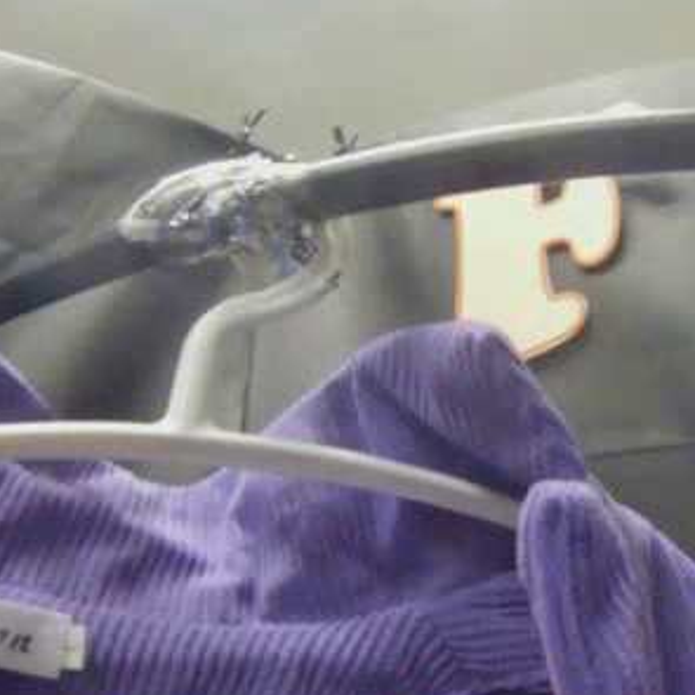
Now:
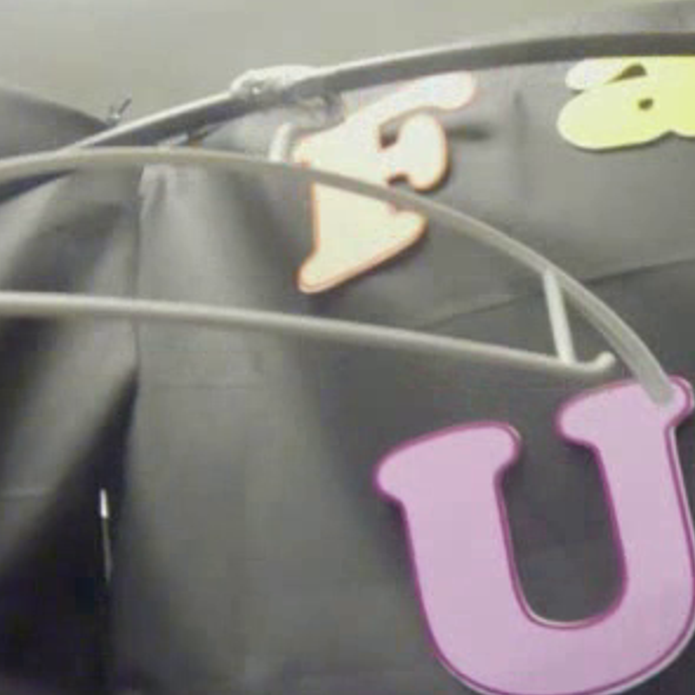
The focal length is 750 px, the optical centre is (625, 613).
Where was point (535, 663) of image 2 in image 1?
out of view
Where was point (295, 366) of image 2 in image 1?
hidden
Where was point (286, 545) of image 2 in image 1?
out of view
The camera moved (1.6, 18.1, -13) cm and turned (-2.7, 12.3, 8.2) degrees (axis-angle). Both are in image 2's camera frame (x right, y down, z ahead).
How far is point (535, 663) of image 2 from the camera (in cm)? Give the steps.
Match in image 1: out of view, so can't triangulate
Estimated depth ≈ 64.5 cm
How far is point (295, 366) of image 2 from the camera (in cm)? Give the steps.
Match in image 1: hidden, so can't triangulate
Estimated depth ≈ 69.7 cm
